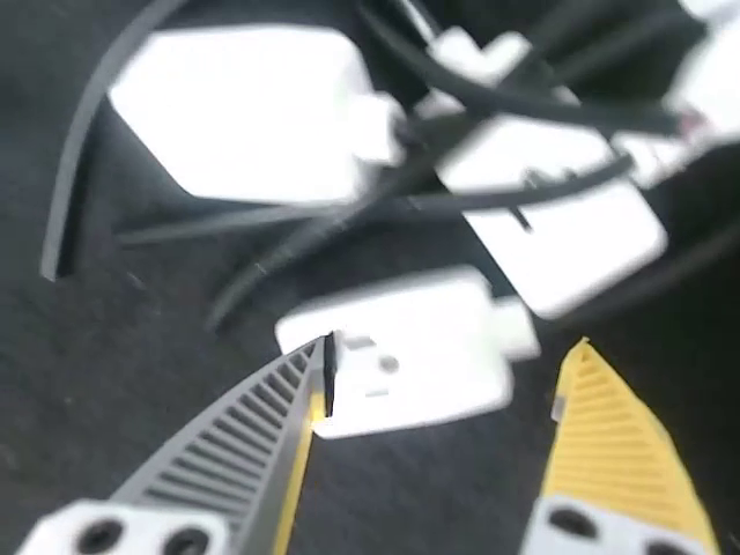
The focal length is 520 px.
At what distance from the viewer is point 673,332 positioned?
0.406ft

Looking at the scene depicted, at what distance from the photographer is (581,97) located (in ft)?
0.378

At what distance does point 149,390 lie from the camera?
148 millimetres

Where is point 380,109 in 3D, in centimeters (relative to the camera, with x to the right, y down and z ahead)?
(0.4, -3.0, 9.7)

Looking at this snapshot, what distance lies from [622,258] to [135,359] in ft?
0.410

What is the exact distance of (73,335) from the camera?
149 mm

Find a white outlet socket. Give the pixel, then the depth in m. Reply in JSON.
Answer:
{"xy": [399, 360], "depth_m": 0.115}

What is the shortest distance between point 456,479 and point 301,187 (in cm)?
8.8

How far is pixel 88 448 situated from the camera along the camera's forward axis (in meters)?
0.156

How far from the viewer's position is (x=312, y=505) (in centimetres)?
14.9

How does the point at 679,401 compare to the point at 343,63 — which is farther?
the point at 679,401

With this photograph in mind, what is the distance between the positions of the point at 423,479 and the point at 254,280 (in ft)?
0.229

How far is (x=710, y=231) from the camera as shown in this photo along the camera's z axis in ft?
0.387

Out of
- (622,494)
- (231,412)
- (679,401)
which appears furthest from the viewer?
(679,401)

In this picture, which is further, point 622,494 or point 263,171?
point 263,171

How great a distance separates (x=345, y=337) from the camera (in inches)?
4.70

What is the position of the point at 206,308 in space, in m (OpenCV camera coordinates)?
(-0.040, 0.010, 0.140)

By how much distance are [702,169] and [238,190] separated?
0.101 m
